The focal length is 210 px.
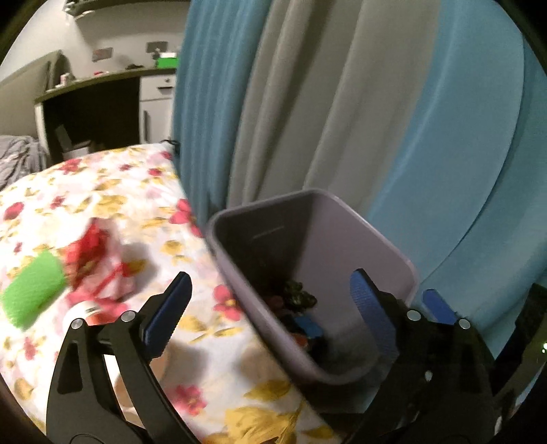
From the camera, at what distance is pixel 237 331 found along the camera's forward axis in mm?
180

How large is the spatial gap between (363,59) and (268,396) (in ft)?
1.31

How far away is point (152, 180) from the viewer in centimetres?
32.2

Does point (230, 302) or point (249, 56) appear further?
point (249, 56)

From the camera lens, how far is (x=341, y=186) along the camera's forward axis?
33.1 centimetres

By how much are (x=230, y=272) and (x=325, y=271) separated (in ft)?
0.82

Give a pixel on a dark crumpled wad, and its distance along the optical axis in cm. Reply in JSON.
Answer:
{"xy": [297, 297], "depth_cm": 43.1}

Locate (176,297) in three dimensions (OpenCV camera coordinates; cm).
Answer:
(-4.5, 3.7, 8.5)

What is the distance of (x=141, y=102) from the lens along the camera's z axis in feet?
2.84

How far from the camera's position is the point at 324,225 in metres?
0.36

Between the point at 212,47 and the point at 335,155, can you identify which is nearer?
the point at 335,155

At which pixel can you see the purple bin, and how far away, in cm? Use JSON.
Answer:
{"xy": [392, 253], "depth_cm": 27.2}

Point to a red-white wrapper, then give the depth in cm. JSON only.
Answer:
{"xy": [99, 263], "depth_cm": 14.4}

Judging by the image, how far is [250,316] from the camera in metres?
0.19

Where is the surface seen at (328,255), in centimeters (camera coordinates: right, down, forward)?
(10.6, 7.1, 37.6)

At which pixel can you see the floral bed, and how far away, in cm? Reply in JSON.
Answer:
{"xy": [119, 205], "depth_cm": 25.9}

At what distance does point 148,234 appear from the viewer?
9.37 inches

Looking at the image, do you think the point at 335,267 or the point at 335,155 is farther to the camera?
the point at 335,267

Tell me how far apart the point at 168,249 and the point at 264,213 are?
0.454 feet

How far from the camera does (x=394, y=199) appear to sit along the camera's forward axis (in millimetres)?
269

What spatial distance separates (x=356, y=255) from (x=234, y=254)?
199mm
